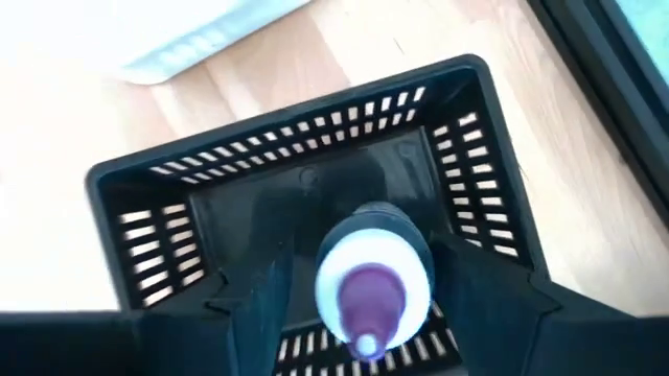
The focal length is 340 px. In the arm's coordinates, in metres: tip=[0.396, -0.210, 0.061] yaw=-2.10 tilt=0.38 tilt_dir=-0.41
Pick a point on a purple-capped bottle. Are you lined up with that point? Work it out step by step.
Purple-capped bottle: at (374, 276)
Spot straight below the gripper: (366, 243)
Gap right in the image ~ 0.000 m
Gap up in the image ~ 0.000 m
Image right, in the arm's axes = (cos(yaw), sin(yaw)) = (cos(-2.10), sin(-2.10)) = (-0.505, -0.863)
Image up, in the arm's axes = (-sin(yaw), cos(yaw)) = (0.863, -0.505)
Move = gap right * image right + gap up * image up = 0.000 * (-0.505, -0.863) + 0.000 * (0.863, -0.505) = (0.000, 0.000) m
Goal = tip + move = (0.396, -0.210) + (0.000, 0.000) = (0.396, -0.210) m
Distance to move = sqrt(0.000**2 + 0.000**2) = 0.000 m
Lined up (within 0.02 m)? 0.000 < 0.02, so yes
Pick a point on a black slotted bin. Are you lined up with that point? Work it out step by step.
Black slotted bin: at (203, 200)
Spot straight below the gripper: (366, 243)
Gap right in the image ~ -0.081 m
Gap up in the image ~ 0.012 m
Image right, in the arm's axes = (cos(yaw), sin(yaw)) = (cos(-2.10), sin(-2.10)) = (-0.505, -0.863)
Image up, in the arm's axes = (-sin(yaw), cos(yaw)) = (0.863, -0.505)
Move = gap right * image right + gap up * image up = -0.081 * (-0.505, -0.863) + 0.012 * (0.863, -0.505) = (0.051, 0.064) m
Goal = tip + move = (0.396, -0.210) + (0.051, 0.064) = (0.447, -0.146) m
Distance to move = sqrt(0.051**2 + 0.064**2) = 0.082 m
Lined up (within 0.02 m)? 0.082 >= 0.02, so no
